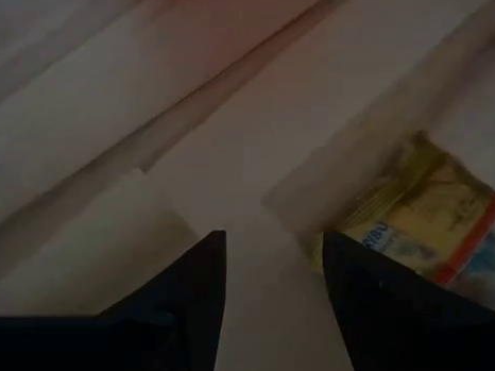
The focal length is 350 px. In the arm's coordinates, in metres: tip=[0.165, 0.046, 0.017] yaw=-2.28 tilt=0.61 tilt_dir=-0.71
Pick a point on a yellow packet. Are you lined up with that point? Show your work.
Yellow packet: at (434, 233)
Going straight down, the gripper lands at: (270, 255)
Gap right in the image ≈ 0.064 m
Gap up in the image ≈ 0.007 m
Image right, in the arm's axes = (cos(yaw), sin(yaw)) = (cos(-2.28), sin(-2.28)) = (-0.651, -0.759)
Image up, in the arm's axes = (-sin(yaw), cos(yaw)) = (0.759, -0.651)
Move = gap right × image right + gap up × image up = 0.064 × (-0.651, -0.759) + 0.007 × (0.759, -0.651) = (-0.036, -0.053) m
Goal = tip + move = (0.165, 0.046) + (-0.036, -0.053) = (0.129, -0.007) m
Length of the move = √((-0.036)² + (-0.053)²) = 0.064 m
Lined up (within 0.02 m)? 0.064 ≥ 0.02, so no
